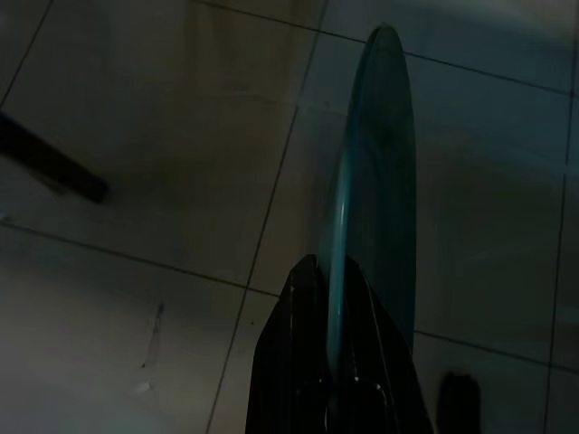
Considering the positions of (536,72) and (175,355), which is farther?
(536,72)

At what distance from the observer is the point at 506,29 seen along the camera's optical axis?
85.0cm

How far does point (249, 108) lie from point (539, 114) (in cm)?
65.1

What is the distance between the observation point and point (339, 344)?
71 millimetres

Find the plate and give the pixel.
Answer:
(374, 181)

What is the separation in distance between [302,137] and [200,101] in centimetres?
23.6

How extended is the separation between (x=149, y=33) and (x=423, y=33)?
0.62 m

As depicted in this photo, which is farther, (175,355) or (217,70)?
(217,70)

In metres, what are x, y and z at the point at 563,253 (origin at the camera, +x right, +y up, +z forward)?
(0.566, -0.081, 0.753)

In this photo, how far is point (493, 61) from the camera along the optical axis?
2.721ft

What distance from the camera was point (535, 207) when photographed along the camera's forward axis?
2.539ft

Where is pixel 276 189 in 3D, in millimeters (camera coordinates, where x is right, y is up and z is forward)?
(-34, 52, 727)

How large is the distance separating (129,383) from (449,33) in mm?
979

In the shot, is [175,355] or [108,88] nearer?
[175,355]

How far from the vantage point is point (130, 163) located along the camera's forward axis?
2.514 ft

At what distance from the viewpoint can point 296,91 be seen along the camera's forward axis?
778 millimetres

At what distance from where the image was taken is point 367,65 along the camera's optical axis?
10.6 centimetres

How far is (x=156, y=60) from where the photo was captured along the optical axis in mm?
793
